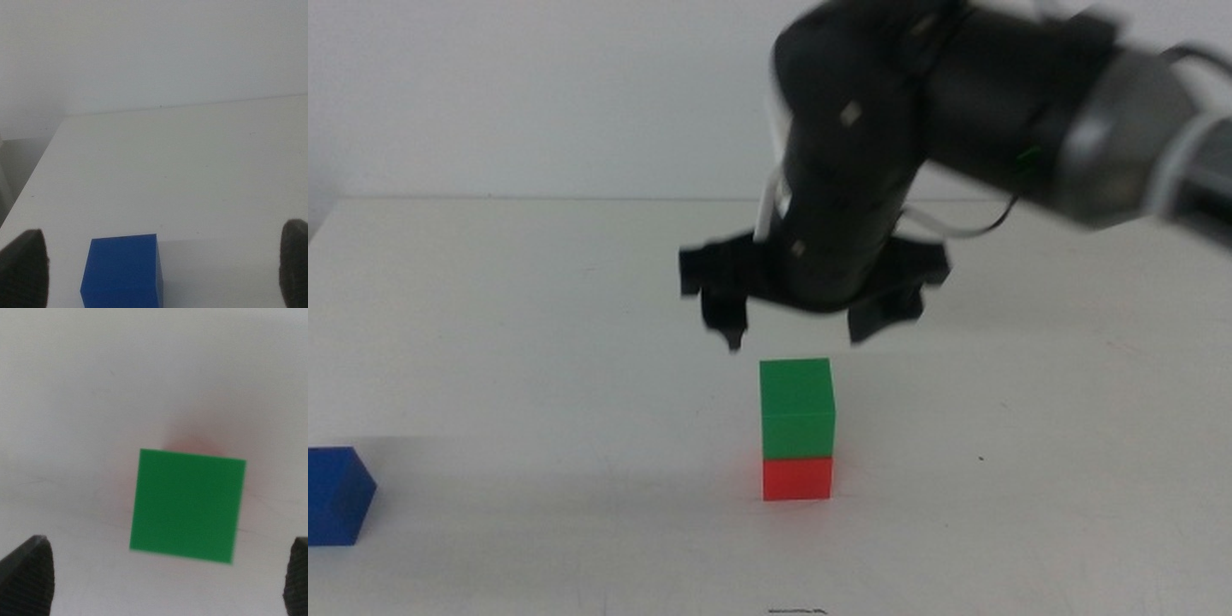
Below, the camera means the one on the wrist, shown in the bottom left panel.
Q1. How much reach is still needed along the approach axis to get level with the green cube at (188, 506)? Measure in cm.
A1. 6.3cm

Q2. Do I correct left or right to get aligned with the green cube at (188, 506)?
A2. right

